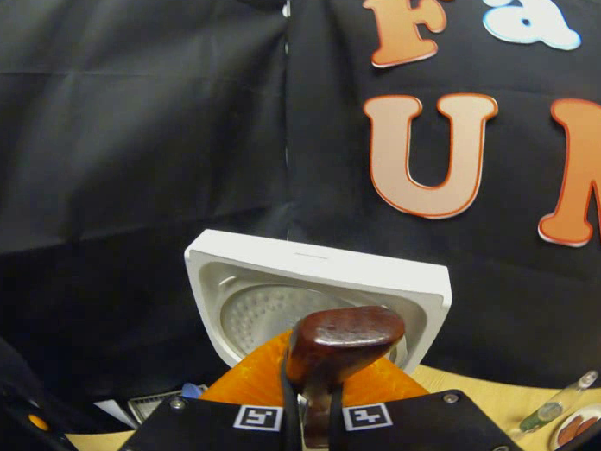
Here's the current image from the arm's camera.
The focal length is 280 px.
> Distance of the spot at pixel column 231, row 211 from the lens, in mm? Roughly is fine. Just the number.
895
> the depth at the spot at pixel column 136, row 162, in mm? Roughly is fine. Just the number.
597
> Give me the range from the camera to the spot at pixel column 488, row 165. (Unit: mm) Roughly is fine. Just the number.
470
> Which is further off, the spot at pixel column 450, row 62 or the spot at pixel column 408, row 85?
spot at pixel column 408, row 85
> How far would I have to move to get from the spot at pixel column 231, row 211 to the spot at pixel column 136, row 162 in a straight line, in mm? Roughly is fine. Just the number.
373
